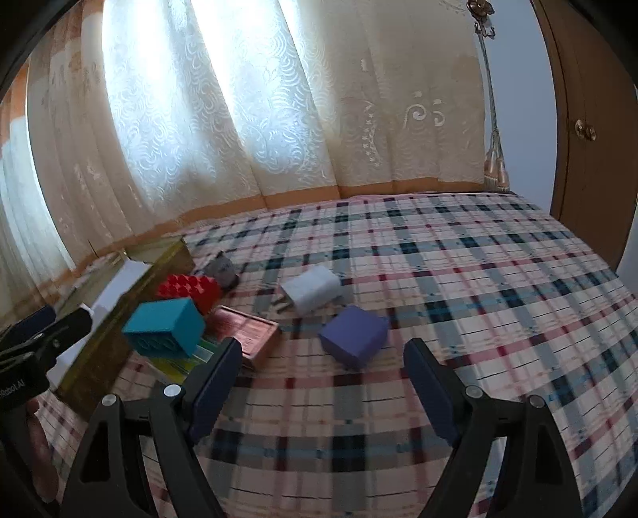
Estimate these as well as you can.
Which way along the image's horizontal axis does the purple square box at column 353, row 337 need to go to meet the checked cloth at column 506, row 295? Reply with left or right. Answer: Right
Is the purple square box at column 353, row 337 less than 3 centimeters in width? Answer yes or no. Answer: No
